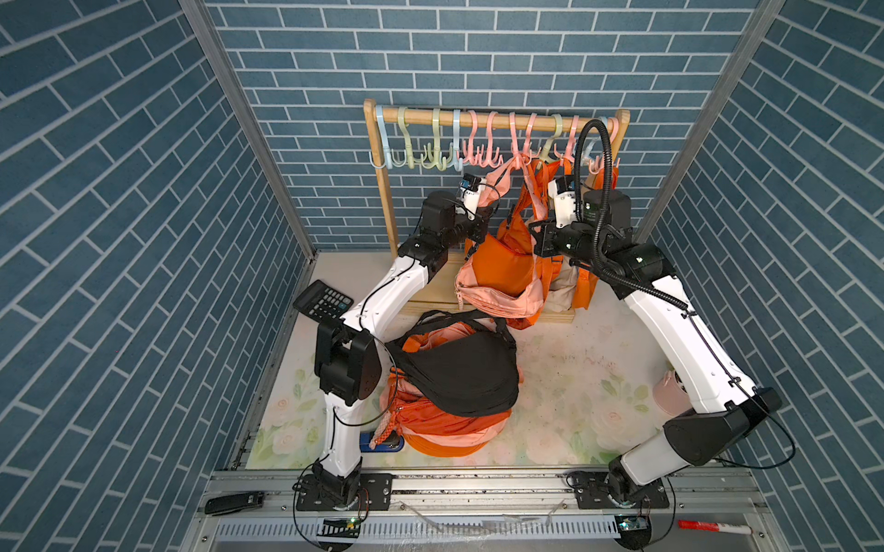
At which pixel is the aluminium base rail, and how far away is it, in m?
(722, 511), 0.746 m
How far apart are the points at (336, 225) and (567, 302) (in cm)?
80.6
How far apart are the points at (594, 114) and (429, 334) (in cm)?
74.0
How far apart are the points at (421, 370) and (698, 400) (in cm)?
51.3
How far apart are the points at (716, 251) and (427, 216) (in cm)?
76.0
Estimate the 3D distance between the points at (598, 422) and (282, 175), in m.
1.130
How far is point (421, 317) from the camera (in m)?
1.018
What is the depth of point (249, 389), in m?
0.912
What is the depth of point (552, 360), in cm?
96.7
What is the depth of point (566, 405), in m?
0.887
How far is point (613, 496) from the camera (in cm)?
73.0
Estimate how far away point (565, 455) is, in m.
0.812
